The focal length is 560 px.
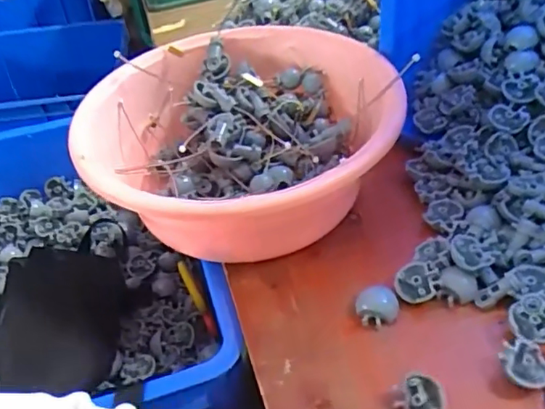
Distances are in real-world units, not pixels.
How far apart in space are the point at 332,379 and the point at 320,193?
153 mm

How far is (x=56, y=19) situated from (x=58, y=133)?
6.525ft

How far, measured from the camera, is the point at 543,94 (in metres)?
0.605

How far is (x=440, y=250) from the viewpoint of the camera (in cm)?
51.7

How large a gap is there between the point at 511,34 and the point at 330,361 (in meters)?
0.448

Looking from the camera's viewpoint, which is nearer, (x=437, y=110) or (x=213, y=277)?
(x=213, y=277)

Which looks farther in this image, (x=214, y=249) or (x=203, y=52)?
(x=203, y=52)

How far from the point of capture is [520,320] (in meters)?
0.459

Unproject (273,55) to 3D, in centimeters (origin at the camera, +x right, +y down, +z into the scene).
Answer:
(0.1, -19.8, 74.8)

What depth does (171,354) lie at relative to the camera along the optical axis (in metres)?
0.641

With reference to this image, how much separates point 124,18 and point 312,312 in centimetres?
164.9

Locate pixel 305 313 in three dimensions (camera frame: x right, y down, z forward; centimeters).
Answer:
(3.0, 9.9, 50.7)

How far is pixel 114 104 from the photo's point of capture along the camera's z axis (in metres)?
0.664

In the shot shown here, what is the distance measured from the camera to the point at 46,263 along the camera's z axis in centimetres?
71.9

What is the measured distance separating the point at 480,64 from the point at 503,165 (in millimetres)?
147

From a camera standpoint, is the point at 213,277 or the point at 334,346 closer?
the point at 334,346

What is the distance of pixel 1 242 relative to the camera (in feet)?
2.820

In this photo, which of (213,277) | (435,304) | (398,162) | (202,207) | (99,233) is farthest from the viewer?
(99,233)

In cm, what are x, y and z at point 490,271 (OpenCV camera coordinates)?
(19.1, 5.9, 49.2)

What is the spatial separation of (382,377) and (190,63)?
0.486 meters

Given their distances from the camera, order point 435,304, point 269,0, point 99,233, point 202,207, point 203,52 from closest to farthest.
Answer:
point 202,207 < point 435,304 < point 203,52 < point 99,233 < point 269,0

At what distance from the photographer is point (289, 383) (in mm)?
456

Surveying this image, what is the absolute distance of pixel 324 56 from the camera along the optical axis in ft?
2.320
